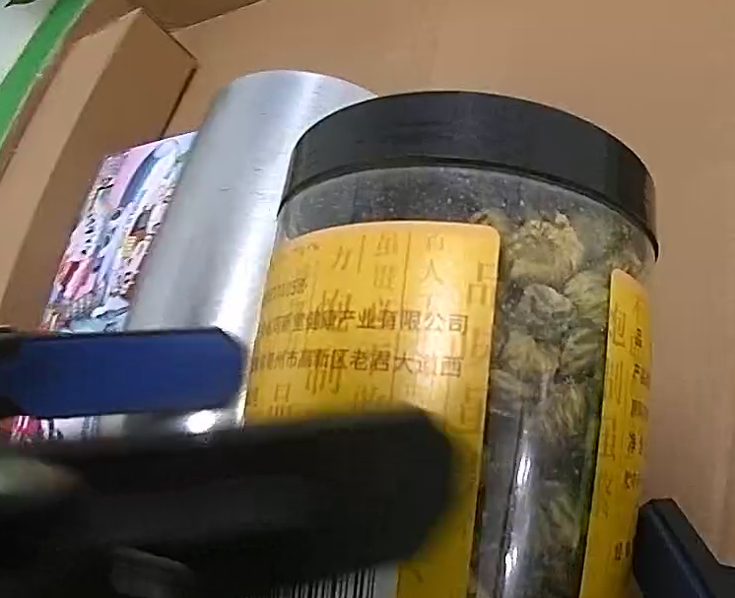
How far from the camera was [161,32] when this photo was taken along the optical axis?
0.409 m

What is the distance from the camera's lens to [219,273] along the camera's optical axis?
209 millimetres

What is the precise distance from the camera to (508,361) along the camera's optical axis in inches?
3.51

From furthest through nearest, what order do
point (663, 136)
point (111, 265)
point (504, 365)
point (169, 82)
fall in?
1. point (169, 82)
2. point (111, 265)
3. point (663, 136)
4. point (504, 365)

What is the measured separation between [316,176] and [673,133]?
176 millimetres

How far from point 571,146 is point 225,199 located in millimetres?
150

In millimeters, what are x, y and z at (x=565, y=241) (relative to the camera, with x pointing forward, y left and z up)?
(95, -31, 9)

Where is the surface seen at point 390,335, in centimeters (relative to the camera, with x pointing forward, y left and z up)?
(9.2, -0.3, -0.5)

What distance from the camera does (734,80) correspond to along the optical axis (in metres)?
0.217

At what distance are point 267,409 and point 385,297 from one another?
2.8 centimetres

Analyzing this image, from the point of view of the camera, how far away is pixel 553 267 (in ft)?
0.306

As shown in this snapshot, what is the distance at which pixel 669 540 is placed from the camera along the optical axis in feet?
0.287

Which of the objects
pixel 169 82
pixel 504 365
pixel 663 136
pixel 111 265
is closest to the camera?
pixel 504 365

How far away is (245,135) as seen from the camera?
0.230 metres

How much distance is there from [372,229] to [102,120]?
0.343m

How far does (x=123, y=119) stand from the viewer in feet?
1.255

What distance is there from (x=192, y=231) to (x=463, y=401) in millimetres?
159

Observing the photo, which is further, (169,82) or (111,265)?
(169,82)

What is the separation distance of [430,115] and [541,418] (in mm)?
53

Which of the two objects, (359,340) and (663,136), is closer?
(359,340)

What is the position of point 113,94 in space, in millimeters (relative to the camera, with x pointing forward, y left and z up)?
(376, 174, 141)

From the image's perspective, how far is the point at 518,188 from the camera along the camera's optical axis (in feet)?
0.314

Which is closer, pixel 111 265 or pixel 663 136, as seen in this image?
pixel 663 136
